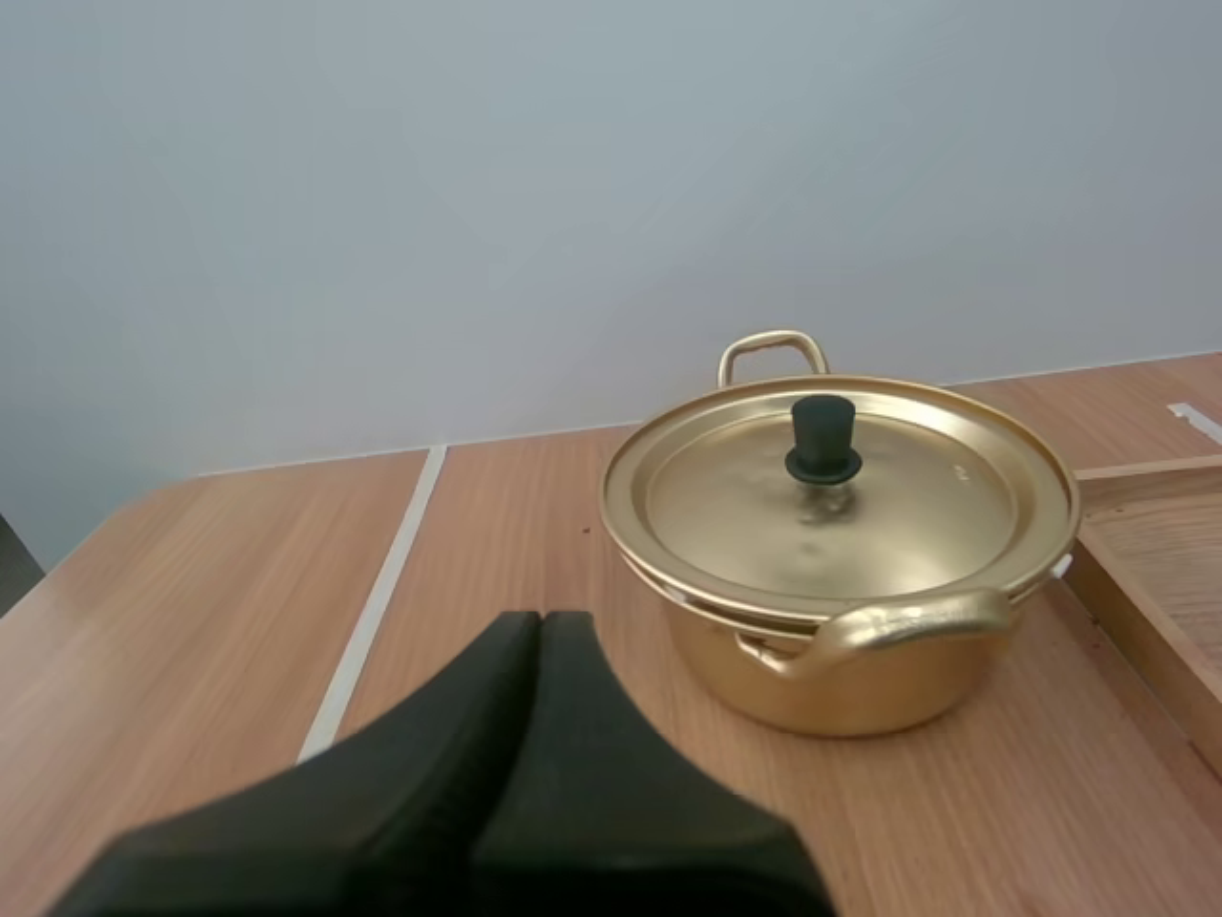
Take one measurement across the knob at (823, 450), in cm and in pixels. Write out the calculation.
Real size ≈ 3.2 cm
Endpoints: (823, 396), (823, 484)
Apparent size = 484 − 396 = 88 px
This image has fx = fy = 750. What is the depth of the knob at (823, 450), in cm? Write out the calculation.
Distance = focal length × real size ÷ apparent size = 750 × 3.2 ÷ 88 = 27.3 cm
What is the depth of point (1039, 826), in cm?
22.9
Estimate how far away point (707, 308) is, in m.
0.462
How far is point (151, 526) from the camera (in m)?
0.469
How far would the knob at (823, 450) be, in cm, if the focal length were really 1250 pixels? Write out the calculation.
Distance = focal length × real size ÷ apparent size = 1250 × 3.2 ÷ 88 = 45.5 cm
